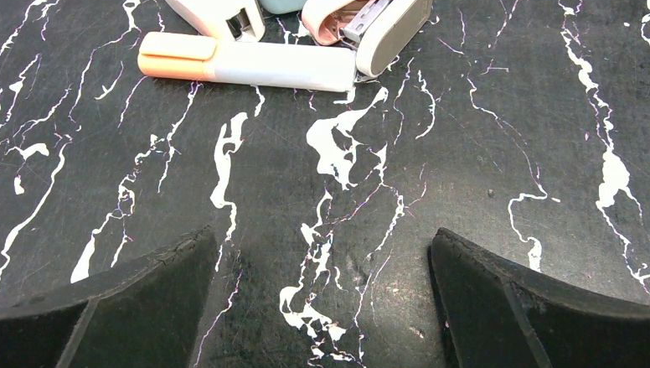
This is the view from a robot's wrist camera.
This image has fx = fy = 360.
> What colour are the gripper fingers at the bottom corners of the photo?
Black or very dark grey
> Depth check: which is nearer the camera, the black marbled table at pixel (333, 154) or the spot at pixel (245, 309)?
spot at pixel (245, 309)
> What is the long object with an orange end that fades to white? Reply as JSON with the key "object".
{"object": "highlighter or marker pen"}
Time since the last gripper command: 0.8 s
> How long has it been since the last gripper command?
0.8 s
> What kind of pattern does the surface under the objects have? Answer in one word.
Marbled
> Of the spot at pixel (94, 312) and the spot at pixel (201, 298), which one is farther from the camera?
spot at pixel (201, 298)
